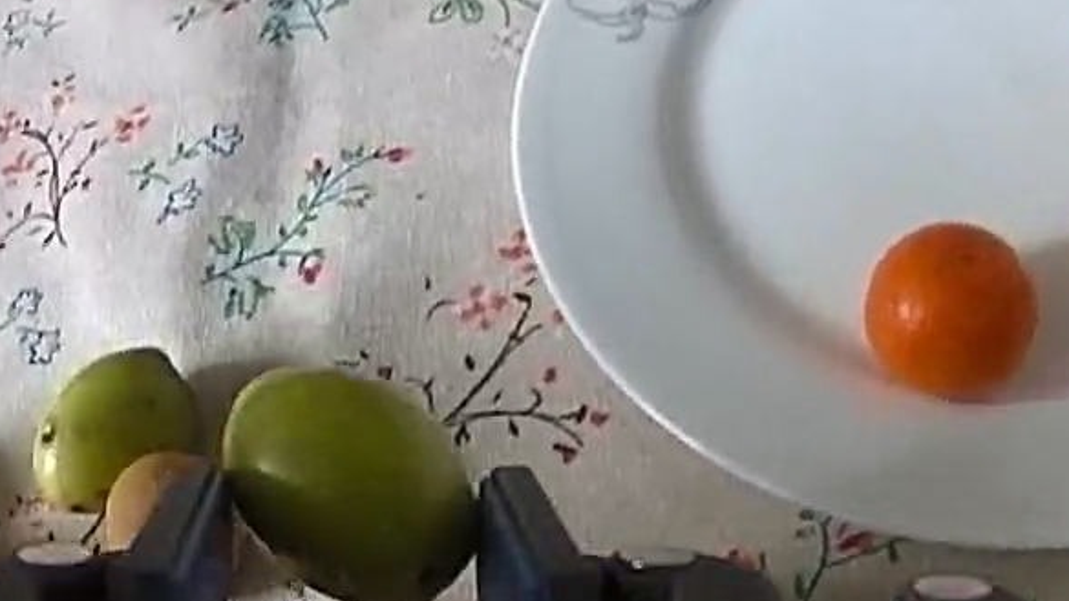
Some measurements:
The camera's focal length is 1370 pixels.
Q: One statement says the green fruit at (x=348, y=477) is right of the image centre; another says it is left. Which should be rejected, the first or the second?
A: the first
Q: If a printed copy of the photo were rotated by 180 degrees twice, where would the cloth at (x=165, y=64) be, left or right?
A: left
